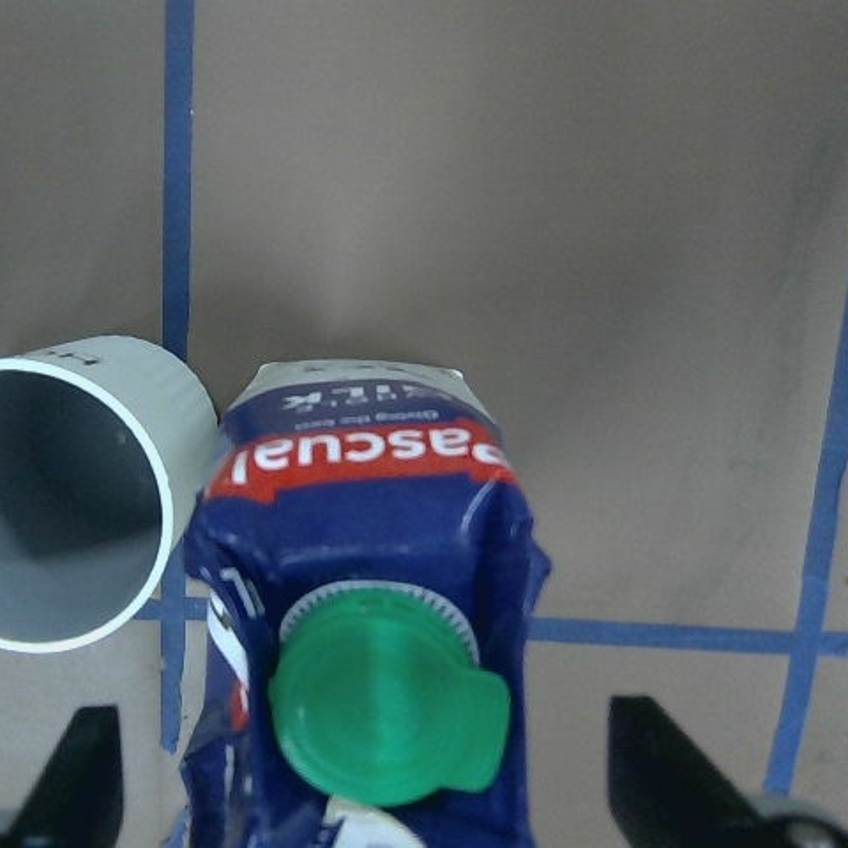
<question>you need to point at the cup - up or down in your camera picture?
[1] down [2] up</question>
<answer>[2]</answer>
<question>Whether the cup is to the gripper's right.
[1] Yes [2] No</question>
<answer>[2]</answer>
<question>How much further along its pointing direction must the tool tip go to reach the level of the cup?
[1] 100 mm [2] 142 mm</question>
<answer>[2]</answer>
